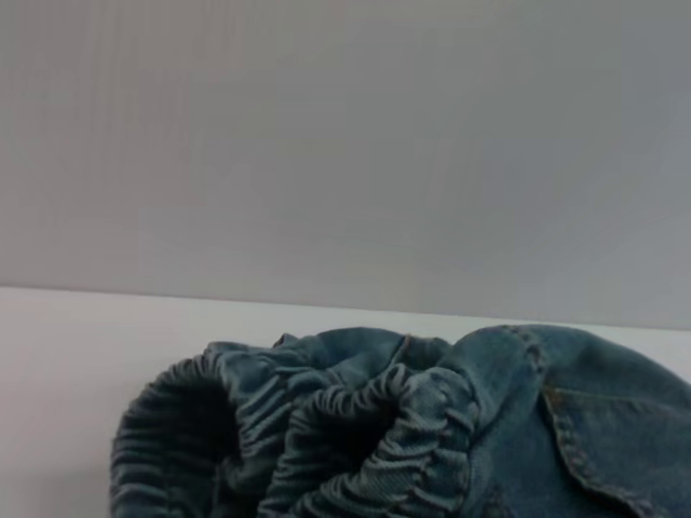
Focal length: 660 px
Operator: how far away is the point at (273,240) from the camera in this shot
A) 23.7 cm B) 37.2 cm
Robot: B
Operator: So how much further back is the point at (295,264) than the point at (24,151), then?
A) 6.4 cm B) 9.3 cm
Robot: A
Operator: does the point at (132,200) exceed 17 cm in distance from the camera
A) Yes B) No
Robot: A
